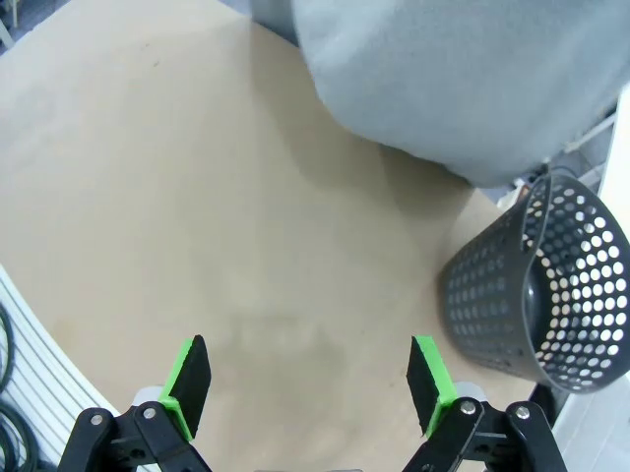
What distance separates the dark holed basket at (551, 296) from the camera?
47.8 centimetres.
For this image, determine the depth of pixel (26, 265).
39.4 centimetres.
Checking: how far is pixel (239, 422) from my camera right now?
40.2 centimetres.
